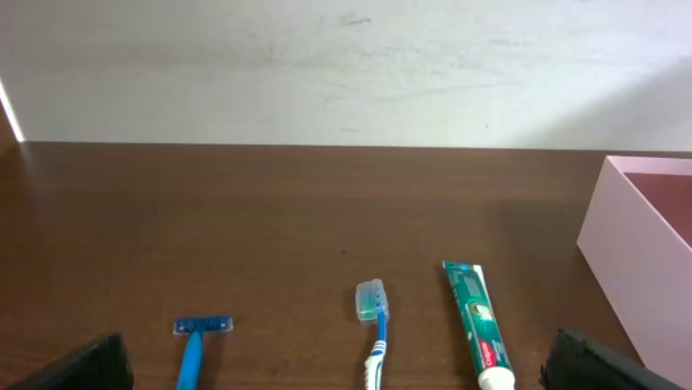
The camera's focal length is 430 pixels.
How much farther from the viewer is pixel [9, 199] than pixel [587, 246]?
11.1 cm.

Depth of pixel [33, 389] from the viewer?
6.7 cm.

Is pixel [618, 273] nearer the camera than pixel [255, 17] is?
Yes.

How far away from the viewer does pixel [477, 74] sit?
57.3 cm.

